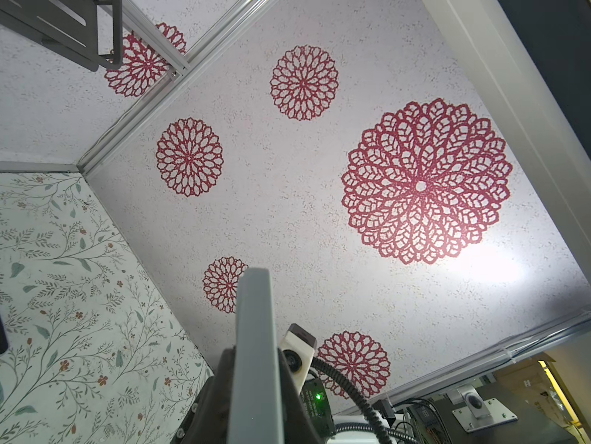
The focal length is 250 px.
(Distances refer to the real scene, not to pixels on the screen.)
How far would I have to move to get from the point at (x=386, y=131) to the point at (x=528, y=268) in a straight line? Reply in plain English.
A straight line from the point at (x=386, y=131) to the point at (x=528, y=268) would be 478 millimetres long.
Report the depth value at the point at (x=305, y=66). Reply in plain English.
The point at (x=305, y=66) sits 647 millimetres from the camera.
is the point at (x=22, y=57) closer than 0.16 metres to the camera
no
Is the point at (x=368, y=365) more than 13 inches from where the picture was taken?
yes
